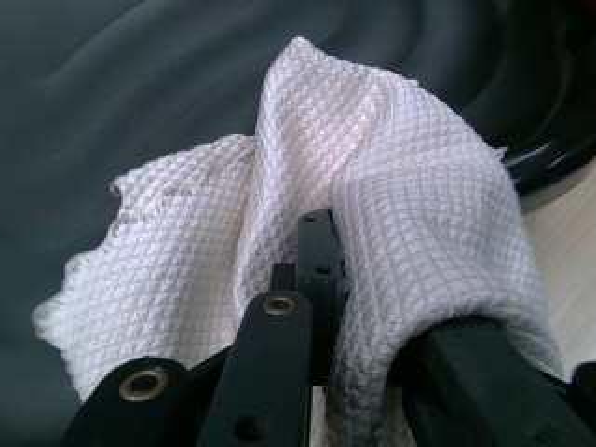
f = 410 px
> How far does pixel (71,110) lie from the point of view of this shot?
25.7 cm
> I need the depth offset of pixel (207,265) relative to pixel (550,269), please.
-6.7 cm
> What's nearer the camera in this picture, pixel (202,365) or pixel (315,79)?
pixel (202,365)
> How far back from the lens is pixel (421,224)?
8.6 cm
